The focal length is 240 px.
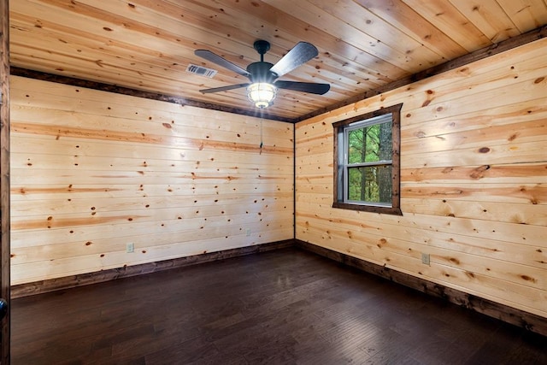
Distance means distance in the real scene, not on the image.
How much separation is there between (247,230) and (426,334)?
284cm

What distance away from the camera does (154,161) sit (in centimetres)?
347

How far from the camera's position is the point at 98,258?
122 inches

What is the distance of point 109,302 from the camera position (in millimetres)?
2596

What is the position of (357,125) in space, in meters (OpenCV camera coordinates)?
(1.29, -0.88, 3.69)

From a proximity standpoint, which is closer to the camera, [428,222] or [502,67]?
[502,67]

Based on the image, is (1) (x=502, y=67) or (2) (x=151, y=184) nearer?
(1) (x=502, y=67)

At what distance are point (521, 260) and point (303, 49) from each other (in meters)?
2.58

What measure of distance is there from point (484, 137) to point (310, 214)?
269 centimetres

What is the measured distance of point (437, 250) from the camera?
2.67 metres

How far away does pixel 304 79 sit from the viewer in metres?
2.89

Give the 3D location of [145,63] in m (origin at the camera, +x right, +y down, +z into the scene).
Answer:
(-1.38, -1.28, 2.61)

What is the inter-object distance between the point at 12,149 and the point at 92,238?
1.30 metres

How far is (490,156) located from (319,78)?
6.26ft

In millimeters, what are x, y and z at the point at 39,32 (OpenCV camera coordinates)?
(-2018, -1298, 2084)

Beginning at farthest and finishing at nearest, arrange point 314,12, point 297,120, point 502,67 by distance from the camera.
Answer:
1. point 297,120
2. point 502,67
3. point 314,12

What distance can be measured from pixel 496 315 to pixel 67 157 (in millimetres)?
4907

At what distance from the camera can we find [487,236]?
2309 mm

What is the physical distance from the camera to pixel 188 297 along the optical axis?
271 cm

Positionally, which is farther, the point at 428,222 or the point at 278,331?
the point at 428,222

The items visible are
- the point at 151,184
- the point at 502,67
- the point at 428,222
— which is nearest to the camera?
the point at 502,67

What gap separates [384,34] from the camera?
6.84 feet

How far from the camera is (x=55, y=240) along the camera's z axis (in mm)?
2885
